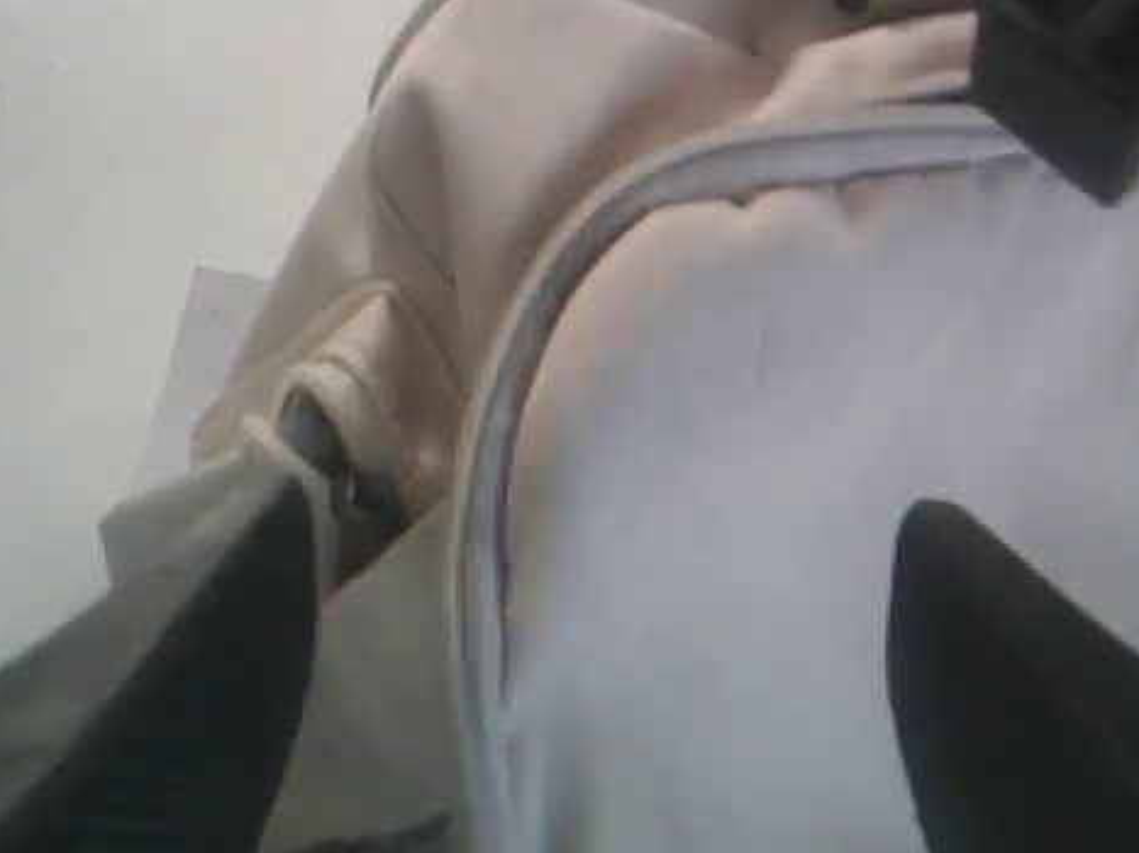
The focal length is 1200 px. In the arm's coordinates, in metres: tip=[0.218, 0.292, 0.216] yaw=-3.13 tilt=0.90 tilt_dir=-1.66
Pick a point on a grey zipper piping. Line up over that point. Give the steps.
Grey zipper piping: at (489, 432)
Spot straight below the gripper: (551, 673)
Error right in the image ≈ -0.011 m
Error up in the image ≈ 0.027 m
Image right, in the arm's axes = (cos(yaw), sin(yaw)) = (cos(-3.13), sin(-3.13)) = (-1.000, -0.012)
Image up, in the arm's axes = (-sin(yaw), cos(yaw)) = (0.012, -1.000)
Move = error right × image right + error up × image up = -0.011 × (-1.000, -0.012) + 0.027 × (0.012, -1.000) = (0.011, -0.027) m
New position = tip + move = (0.218, 0.292) + (0.011, -0.027) = (0.229, 0.265) m
Length of the move = √(0.011² + (-0.027)²) = 0.029 m
Lined up before moving (within 0.02 m)? 0.029 ≥ 0.02, so no
